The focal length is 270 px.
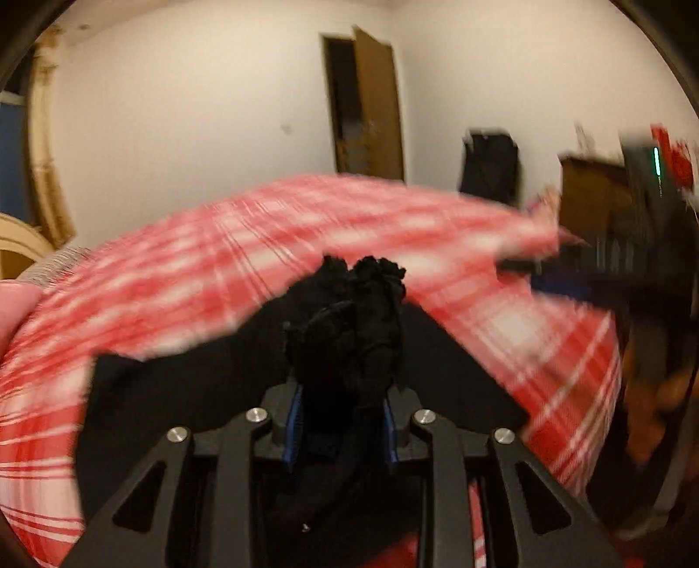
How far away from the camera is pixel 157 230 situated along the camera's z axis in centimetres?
92.3

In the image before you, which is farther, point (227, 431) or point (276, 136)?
point (276, 136)

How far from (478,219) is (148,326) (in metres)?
0.698

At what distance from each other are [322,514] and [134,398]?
181 millimetres

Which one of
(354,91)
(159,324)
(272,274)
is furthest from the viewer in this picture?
(354,91)

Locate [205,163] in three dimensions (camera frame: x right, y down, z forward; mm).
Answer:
(-1080, -1072, 1736)

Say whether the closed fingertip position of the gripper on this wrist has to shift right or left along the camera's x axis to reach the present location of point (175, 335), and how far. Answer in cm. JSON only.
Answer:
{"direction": "left", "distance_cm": 21.1}

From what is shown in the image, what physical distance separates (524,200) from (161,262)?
2.415 metres

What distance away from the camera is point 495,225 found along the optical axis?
1.696 ft

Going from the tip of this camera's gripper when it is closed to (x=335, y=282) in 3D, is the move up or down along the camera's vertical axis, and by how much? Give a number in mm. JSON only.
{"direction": "up", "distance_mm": 45}

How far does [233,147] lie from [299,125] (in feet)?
2.174

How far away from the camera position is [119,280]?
1.572 feet

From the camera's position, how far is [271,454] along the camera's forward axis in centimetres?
6.5

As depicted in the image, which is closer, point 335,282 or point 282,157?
point 335,282

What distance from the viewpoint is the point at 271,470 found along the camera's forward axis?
64 mm

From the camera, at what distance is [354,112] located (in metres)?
2.612

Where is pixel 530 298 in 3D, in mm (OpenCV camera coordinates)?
(241, 1, 282)

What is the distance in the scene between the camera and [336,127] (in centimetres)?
224.9

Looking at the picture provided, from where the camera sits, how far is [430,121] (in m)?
2.239

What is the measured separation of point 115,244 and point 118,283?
740 millimetres

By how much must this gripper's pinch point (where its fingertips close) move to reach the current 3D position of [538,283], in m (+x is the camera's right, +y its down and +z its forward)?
(0.131, -0.045, 0.013)

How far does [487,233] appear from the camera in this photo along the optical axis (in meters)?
0.471

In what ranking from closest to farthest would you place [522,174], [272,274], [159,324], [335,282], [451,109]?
[335,282], [159,324], [272,274], [522,174], [451,109]

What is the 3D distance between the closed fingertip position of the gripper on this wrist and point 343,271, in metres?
0.075

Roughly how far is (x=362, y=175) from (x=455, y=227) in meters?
2.330

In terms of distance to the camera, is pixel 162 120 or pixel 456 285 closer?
pixel 456 285

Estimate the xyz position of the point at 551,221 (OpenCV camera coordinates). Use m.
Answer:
(1.351, -0.491, 1.277)
